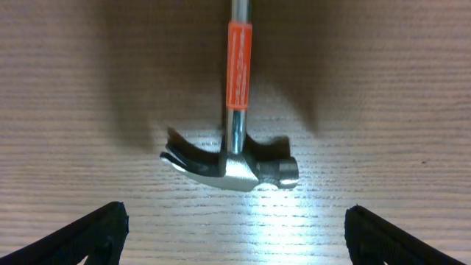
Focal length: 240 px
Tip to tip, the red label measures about 0.035 metres.
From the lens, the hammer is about 0.113 metres away.
